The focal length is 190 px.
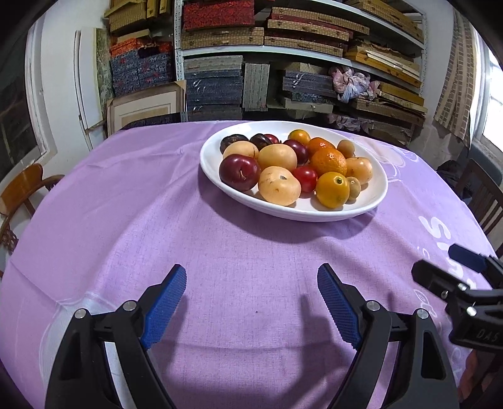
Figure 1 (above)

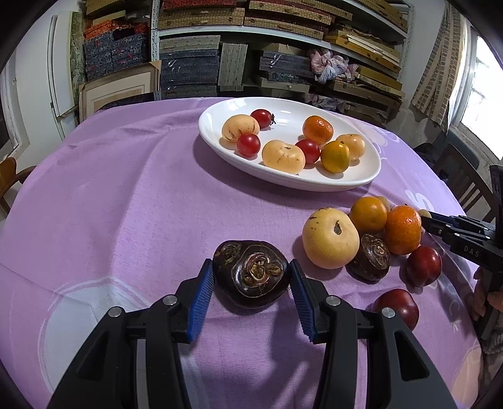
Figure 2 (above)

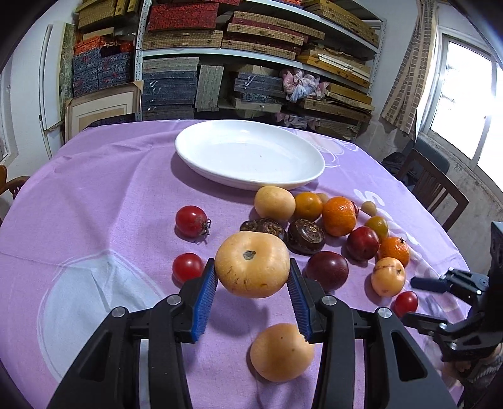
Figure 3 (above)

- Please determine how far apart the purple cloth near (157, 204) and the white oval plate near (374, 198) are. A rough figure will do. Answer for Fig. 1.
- 247 mm
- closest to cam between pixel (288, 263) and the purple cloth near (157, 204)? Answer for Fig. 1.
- Pixel (288, 263)
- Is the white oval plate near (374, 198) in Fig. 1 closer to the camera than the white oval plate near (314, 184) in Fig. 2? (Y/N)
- N
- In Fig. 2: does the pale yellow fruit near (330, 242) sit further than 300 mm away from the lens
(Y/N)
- N
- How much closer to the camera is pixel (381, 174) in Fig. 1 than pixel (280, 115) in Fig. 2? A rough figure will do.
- 100 mm
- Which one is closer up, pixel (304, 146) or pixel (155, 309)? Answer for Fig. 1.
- Pixel (155, 309)
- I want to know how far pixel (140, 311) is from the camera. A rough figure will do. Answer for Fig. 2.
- 69 mm
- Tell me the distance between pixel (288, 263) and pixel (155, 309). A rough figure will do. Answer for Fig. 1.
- 116 mm
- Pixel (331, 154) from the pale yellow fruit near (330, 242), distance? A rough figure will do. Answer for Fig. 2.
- 121 mm
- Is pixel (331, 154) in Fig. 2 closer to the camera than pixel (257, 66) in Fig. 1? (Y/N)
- Y
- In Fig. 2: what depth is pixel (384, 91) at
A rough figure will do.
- 1015 mm
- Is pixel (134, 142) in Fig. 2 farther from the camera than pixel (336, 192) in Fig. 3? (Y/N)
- N
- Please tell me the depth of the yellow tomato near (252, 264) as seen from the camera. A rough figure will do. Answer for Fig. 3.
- 98 mm
